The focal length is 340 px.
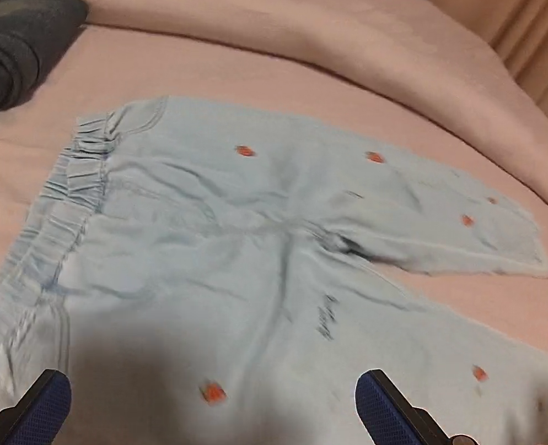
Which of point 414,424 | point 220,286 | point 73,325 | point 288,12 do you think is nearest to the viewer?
point 414,424

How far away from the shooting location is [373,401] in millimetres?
92

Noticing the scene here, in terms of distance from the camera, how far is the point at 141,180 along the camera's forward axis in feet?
0.764

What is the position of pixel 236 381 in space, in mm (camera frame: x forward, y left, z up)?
(182, 20, -92)

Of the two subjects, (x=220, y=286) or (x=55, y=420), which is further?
(x=220, y=286)

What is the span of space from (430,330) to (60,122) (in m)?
0.375

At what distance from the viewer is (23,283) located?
163mm

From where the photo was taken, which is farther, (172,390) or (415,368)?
(415,368)

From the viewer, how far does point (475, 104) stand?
480mm

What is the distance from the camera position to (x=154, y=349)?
0.173 metres

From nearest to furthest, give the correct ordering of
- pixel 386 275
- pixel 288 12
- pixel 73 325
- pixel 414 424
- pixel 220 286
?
pixel 414 424 < pixel 73 325 < pixel 220 286 < pixel 386 275 < pixel 288 12

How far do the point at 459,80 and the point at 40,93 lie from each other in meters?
0.596

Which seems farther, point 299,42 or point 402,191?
point 299,42

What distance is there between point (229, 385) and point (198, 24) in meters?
0.432

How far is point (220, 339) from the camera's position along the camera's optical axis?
19.2cm

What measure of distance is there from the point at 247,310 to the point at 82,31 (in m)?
0.423

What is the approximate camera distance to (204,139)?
0.279m

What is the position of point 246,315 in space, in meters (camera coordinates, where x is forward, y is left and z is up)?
(0.206, 0.016, -0.058)

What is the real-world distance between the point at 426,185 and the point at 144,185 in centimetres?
30.6

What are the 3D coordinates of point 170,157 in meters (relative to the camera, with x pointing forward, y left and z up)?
(0.254, 0.079, 0.052)

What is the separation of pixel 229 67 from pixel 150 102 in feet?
0.472

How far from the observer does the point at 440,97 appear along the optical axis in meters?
0.470

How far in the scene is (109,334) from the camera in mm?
168
